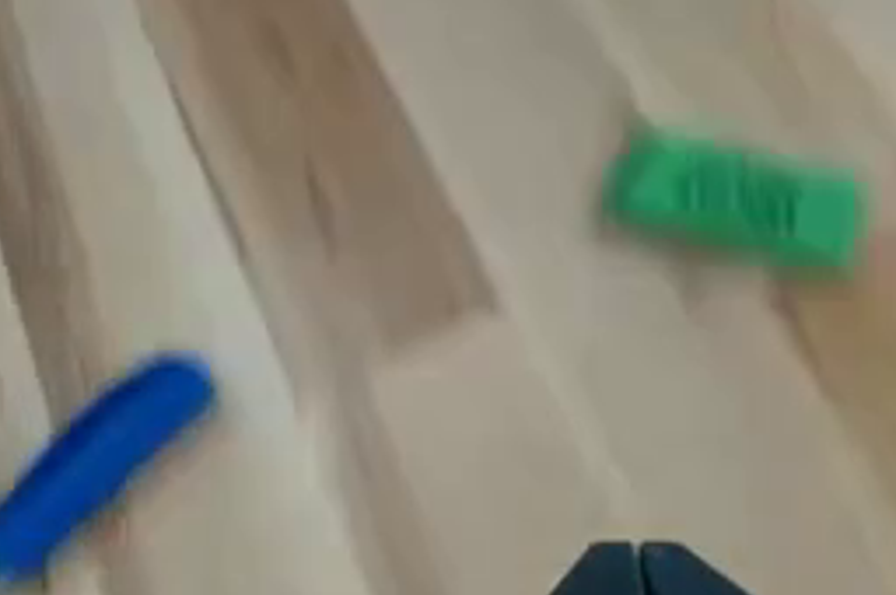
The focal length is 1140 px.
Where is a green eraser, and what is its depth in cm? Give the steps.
Location: (771, 204)
Edges: (615, 172), (864, 229)
Size in the image = sqrt((864 - 615)**2 + (229 - 172)**2) = 255 px
Real size ~ 4.9 cm
Distance from the camera = focal length * real size / size in the image = 1140 * 4.9 / 255 = 21.9 cm
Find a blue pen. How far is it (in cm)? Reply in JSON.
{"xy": [155, 404], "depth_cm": 20.6}
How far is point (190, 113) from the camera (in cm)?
24.4
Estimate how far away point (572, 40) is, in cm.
24.5
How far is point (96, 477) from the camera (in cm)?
20.2
